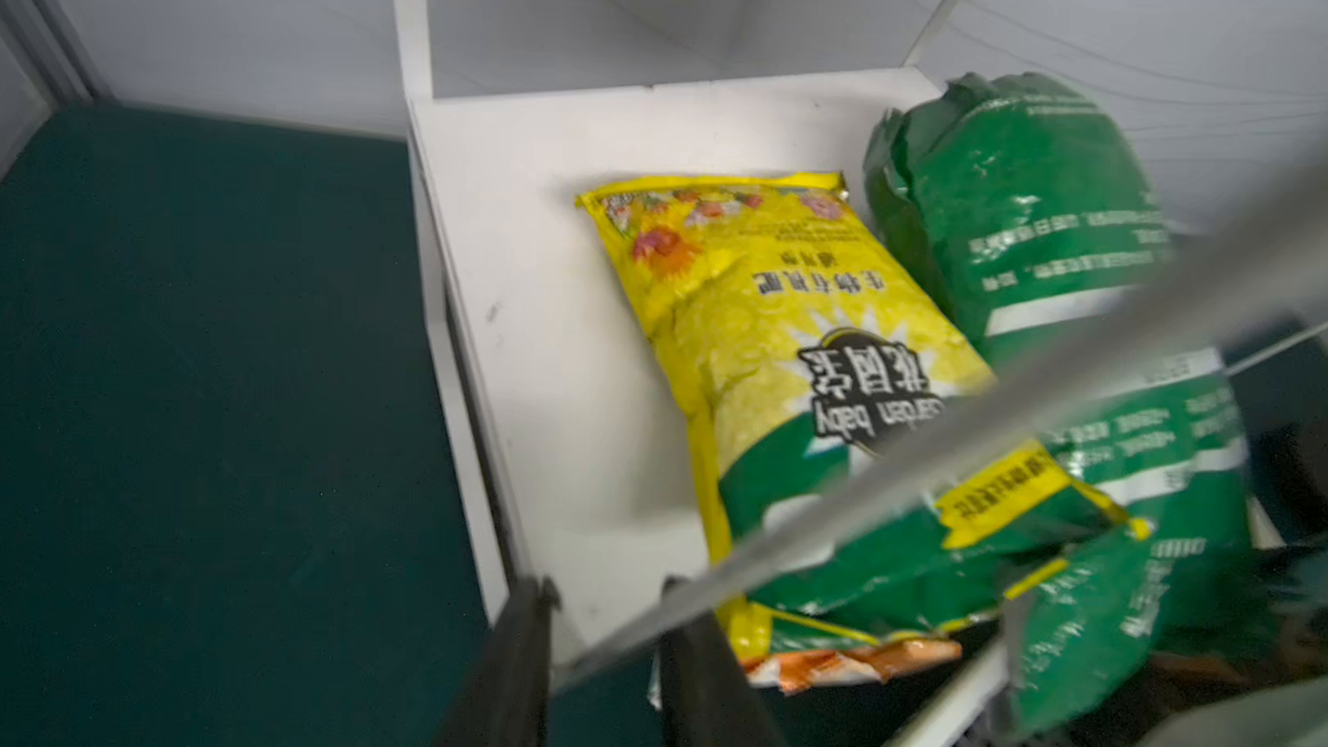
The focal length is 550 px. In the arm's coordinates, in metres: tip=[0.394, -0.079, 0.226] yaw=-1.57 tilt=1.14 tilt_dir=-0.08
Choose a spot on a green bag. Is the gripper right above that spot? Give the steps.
Green bag: at (1018, 206)
Spot straight below the gripper: (575, 648)
Gap right in the picture ≈ 0.117 m
Gap up in the picture ≈ 0.097 m
Picture right, in the arm's axes = (cos(yaw), sin(yaw)) = (cos(-1.57), sin(-1.57)) = (0.001, -1.000)
Picture up, in the arm's axes = (-sin(yaw), cos(yaw)) = (1.000, 0.001)
Move = gap right × picture right + gap up × picture up = 0.117 × (0.001, -1.000) + 0.097 × (1.000, 0.001) = (0.097, -0.117) m
Target = tip + move = (0.394, -0.079) + (0.097, -0.117) = (0.491, -0.196) m
Distance to move = √(0.097² + (-0.117)²) = 0.152 m
Lined up (within 0.02 m)? 0.152 ≥ 0.02, so no
